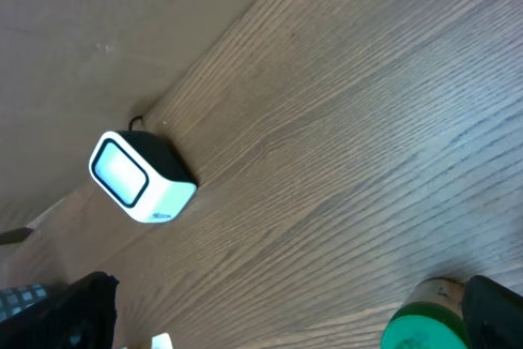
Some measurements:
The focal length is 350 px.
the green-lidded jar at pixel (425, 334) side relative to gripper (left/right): right
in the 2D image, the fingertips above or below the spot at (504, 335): above
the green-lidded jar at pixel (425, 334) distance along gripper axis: 10.1 cm
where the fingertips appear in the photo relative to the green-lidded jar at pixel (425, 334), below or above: above
